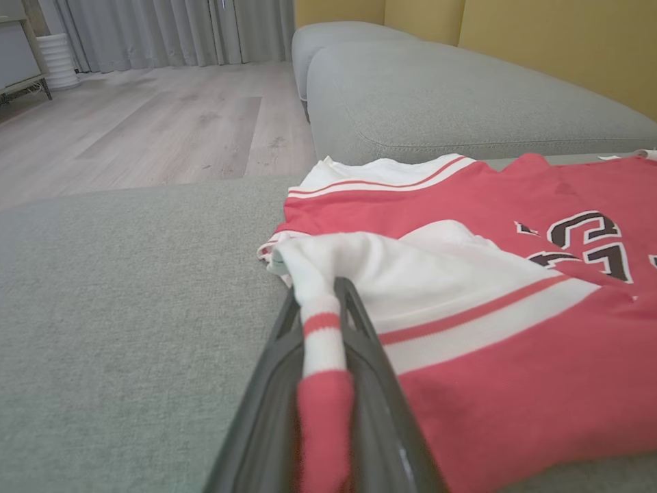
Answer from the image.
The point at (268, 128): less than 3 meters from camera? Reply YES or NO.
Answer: YES.
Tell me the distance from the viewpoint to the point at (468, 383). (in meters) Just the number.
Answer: 0.105
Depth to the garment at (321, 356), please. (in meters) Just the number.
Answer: 0.070
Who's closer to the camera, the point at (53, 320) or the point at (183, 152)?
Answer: point at (53, 320)
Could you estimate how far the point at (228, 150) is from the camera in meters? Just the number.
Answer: 1.381
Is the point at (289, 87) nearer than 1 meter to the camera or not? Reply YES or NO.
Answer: NO.
